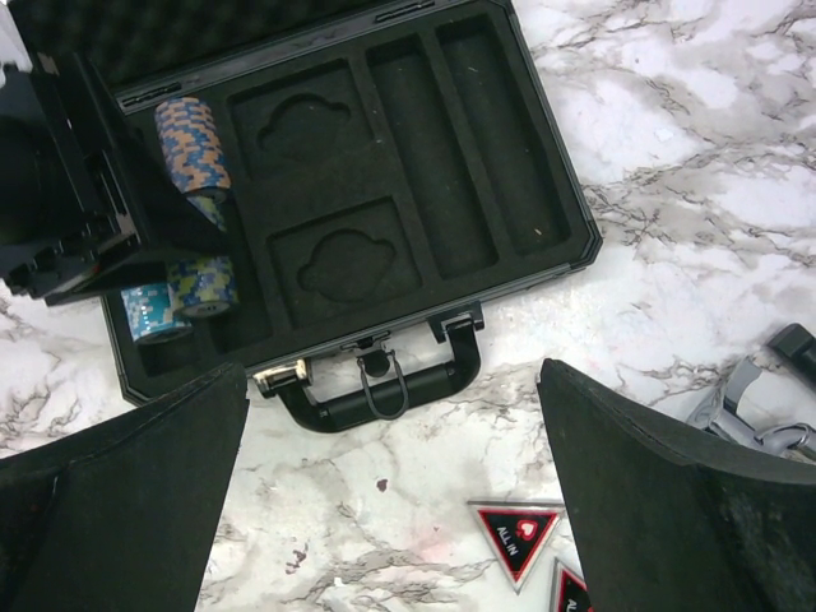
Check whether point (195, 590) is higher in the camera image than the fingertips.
No.
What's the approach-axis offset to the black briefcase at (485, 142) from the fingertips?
Around 0.240m forward.
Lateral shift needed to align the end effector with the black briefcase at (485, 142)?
That's 0.059m right.
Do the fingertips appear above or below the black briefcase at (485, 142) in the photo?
The fingertips appear below the black briefcase at (485, 142) in the photo.
